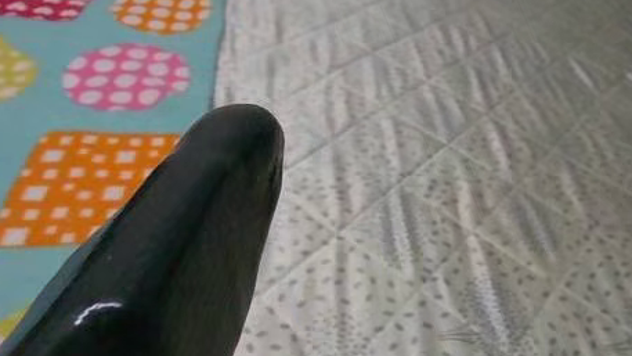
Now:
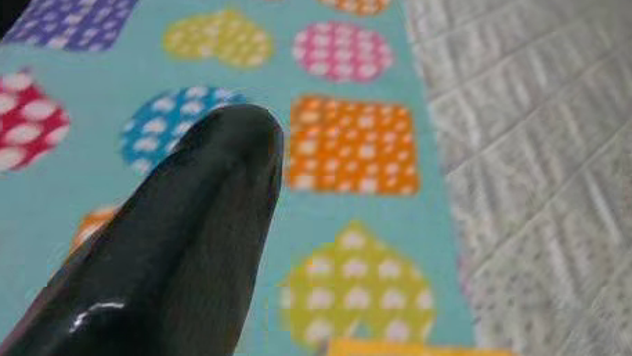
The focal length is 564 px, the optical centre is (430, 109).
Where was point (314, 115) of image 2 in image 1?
[60, 153]
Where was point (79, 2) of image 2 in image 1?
out of view
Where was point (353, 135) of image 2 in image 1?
[103, 173]
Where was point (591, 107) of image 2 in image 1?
[420, 121]
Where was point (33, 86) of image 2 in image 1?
out of view
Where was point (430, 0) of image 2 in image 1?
[260, 14]
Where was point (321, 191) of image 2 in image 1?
[33, 246]
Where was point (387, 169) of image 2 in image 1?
hidden
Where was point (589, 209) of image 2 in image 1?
[385, 240]
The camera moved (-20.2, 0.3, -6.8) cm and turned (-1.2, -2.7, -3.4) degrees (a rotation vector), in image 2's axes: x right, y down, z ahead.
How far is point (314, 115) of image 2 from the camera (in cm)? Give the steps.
Same point in image 1: (60, 153)
Lens distortion: small
Without the rotation = (60, 153) rotated by (1.2, 2.7, 3.4) degrees = (96, 119)
Shift in x = 96 - 314 = -218 px
Pixels from centre = 96 - 430 = -334 px
Depth = (focal length × move right - pixels from centre × move ahead) / shift = (564 × (-20.2) - (-334) × (-6.8)) / (-218) = (-11392.8 - 2271.2) / (-218) = -13664 / (-218) = 62.7 cm
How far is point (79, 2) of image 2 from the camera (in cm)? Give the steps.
Same point in image 1: out of view, so can't triangulate
Estimated depth ≈ 66.5 cm
